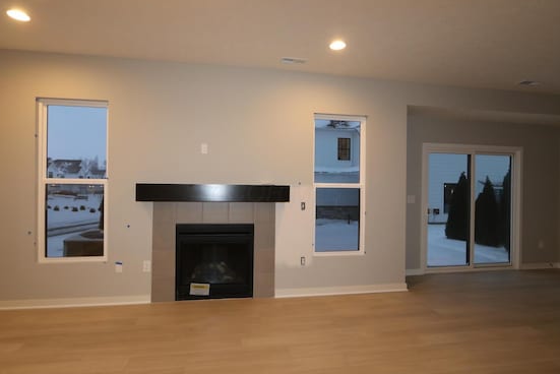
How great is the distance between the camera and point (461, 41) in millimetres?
3044

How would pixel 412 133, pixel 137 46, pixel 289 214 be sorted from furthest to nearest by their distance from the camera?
pixel 412 133, pixel 289 214, pixel 137 46

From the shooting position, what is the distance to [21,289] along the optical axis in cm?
333

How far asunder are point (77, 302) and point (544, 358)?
14.1ft

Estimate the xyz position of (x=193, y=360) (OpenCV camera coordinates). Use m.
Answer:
(-0.64, 1.29, 2.38)

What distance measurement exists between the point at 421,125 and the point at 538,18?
94.4 inches

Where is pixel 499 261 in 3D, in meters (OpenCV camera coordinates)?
(3.66, 1.25, 5.44)

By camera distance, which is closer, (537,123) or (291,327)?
(291,327)

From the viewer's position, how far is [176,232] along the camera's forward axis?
3.62 m

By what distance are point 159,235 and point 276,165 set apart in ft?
5.10

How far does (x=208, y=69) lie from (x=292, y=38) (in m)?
1.15

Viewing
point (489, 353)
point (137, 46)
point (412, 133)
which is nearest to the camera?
point (489, 353)

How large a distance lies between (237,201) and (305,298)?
1.39 meters

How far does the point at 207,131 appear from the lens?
12.1 feet

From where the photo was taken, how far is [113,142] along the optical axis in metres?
3.52

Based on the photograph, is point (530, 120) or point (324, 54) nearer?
point (324, 54)

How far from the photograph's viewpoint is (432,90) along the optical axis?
4.28 m

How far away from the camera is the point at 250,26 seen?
2.81 metres

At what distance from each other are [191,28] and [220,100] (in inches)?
37.8

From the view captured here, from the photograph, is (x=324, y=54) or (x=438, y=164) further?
(x=438, y=164)

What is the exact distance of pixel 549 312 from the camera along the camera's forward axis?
3466 millimetres

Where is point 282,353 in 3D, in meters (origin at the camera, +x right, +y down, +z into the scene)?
(0.02, 1.30, 2.51)

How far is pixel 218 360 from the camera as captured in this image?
94.3 inches
